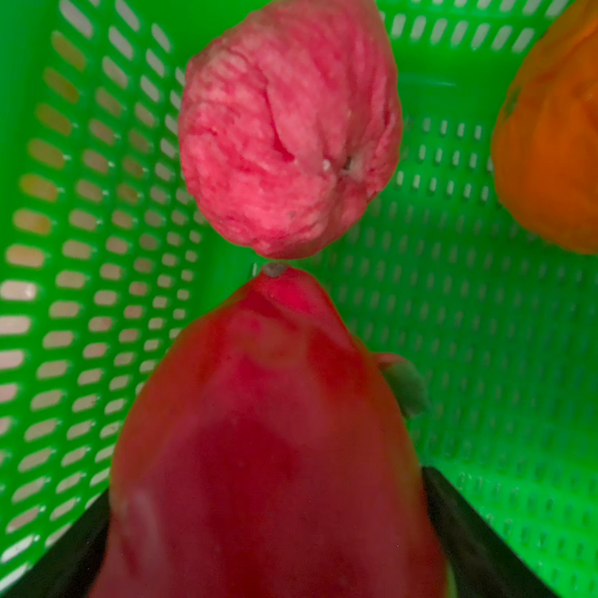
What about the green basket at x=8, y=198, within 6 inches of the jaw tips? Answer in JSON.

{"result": true}

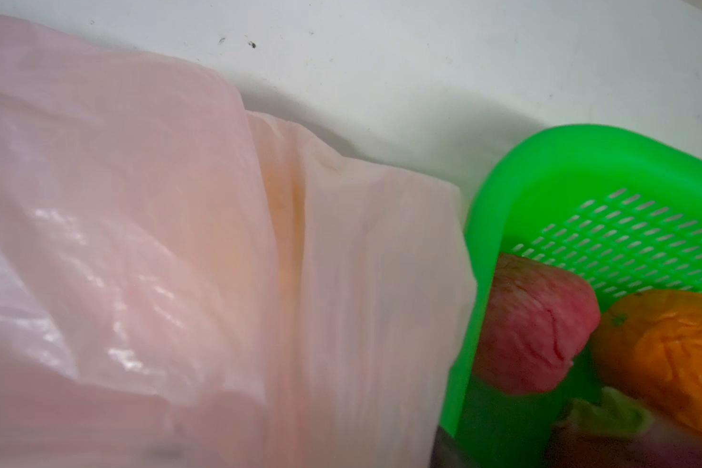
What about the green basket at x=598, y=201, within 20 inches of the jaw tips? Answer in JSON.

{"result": true}

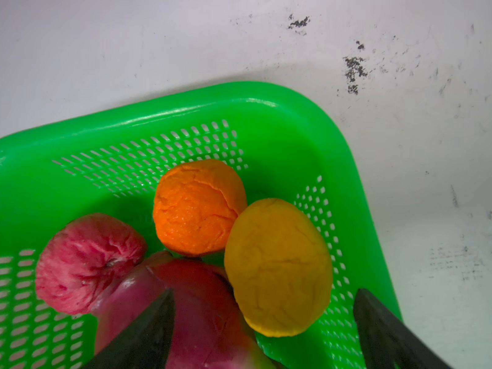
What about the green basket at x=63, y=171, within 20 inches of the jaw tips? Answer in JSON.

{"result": true}

